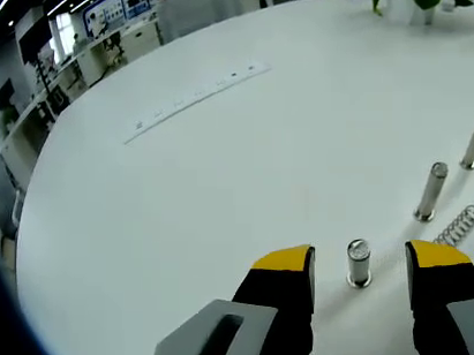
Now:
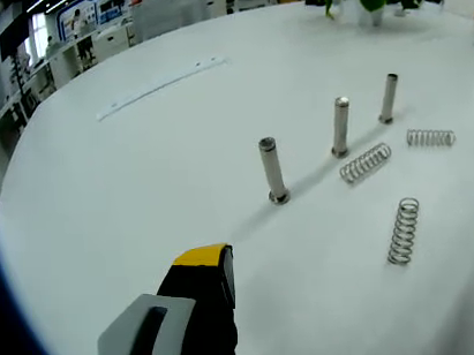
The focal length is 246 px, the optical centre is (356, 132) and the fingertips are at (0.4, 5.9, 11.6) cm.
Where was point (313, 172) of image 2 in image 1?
[394, 244]
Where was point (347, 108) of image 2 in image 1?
[443, 179]
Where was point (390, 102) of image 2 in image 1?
out of view
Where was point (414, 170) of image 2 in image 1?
out of view
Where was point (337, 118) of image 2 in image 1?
[430, 185]
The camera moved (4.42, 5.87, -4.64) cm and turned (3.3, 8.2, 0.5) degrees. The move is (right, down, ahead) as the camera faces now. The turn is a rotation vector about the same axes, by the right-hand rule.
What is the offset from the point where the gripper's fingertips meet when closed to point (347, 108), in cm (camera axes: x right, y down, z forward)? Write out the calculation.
Same point in image 1: (443, 179)
Lens distortion: small
Without the rotation = (443, 179) rotated by (-3.3, -8.2, -0.5) degrees = (406, 191)
Shift in y = 191 - 108 = 83 px
Pixels from centre = 191 - 132 = 59 px
Depth = (focal length * move down - pixels from centre * move ahead) / shift = (246 * 5.87 - 59 * (-4.64)) / 83 = (1444.02 - (-273.76)) / 83 = 1717.78 / 83 = 20.7 cm
Right of the camera = (x - centre x) * depth / focal length = (347 - 356) * 20.7 / 246 = -0.8 cm
Down from the camera = (y - centre y) * depth / focal length = (108 - 132) * 20.7 / 246 = -2.0 cm
Offset = (right, down, depth) - fingertips = (-0.8, -2.0, 20.7) - (0.4, 5.9, 11.6) = (-1.2, -7.9, 9.1) cm
Between the fingers? no
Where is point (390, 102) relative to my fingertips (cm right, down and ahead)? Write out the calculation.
Same point in image 1: out of view, so can't triangulate
Estimated depth ~ 27.1 cm
Right of the camera ~ 3.8 cm
Down from the camera ~ -3.5 cm
Offset = (right, down, depth) - fingertips = (3.8, -3.5, 27.1) - (0.4, 5.9, 11.6) = (3.4, -9.4, 15.5) cm
Between the fingers? no
